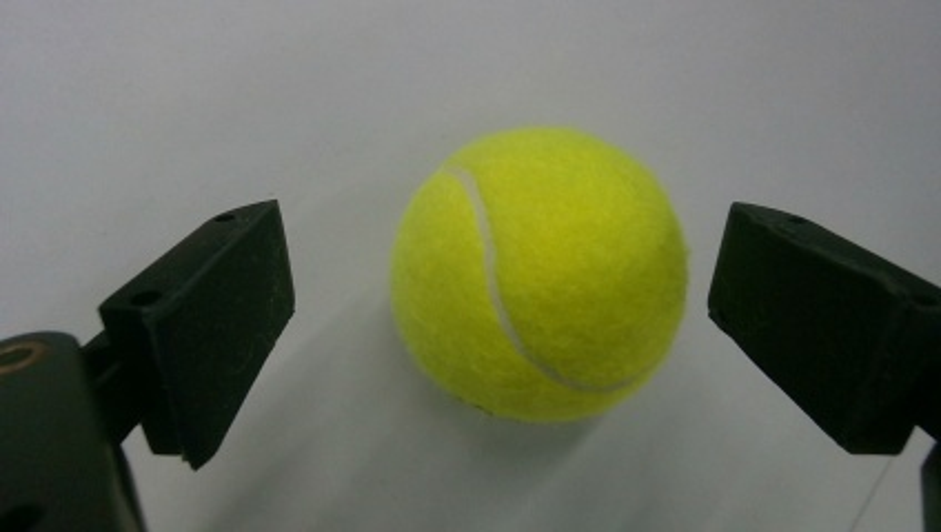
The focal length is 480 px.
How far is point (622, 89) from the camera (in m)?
0.18
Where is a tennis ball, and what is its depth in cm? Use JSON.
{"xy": [540, 249], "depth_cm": 8.3}
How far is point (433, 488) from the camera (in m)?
0.12
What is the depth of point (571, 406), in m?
0.09
